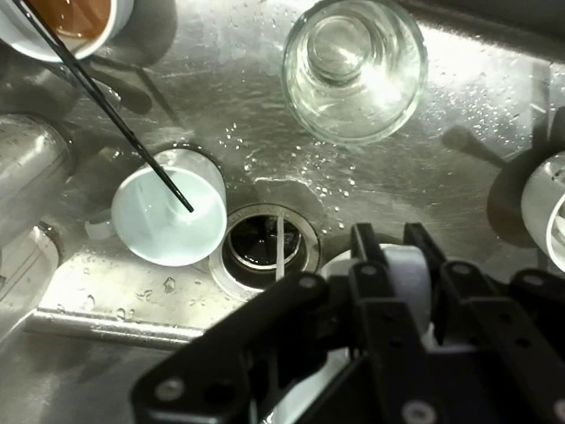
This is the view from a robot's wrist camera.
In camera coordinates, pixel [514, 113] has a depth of 379 mm.
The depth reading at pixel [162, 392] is 84 mm.
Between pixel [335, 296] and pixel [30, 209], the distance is 254 mm.
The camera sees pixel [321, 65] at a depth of 344 mm.
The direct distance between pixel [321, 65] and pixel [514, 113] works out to 186 mm.
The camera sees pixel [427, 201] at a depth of 422 mm.
